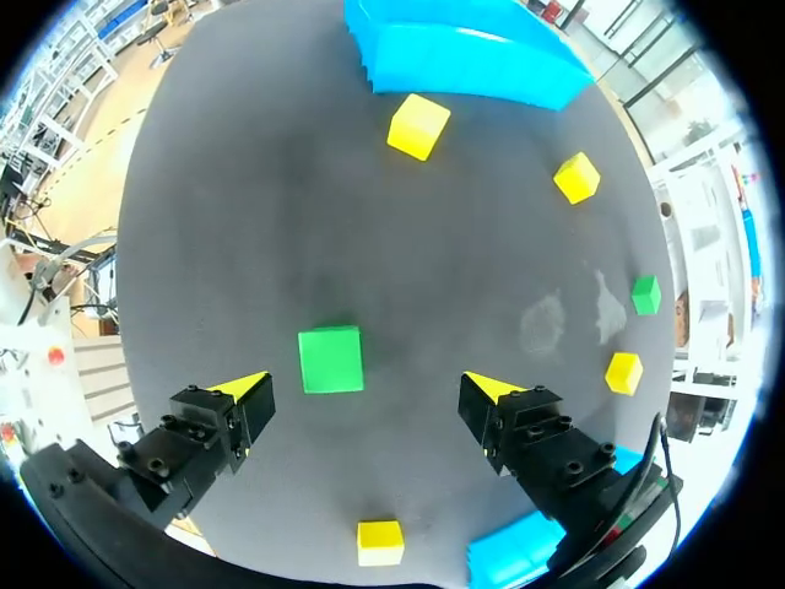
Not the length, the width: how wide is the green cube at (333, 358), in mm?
about 29 millimeters
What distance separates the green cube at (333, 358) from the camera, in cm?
about 11.5 centimeters
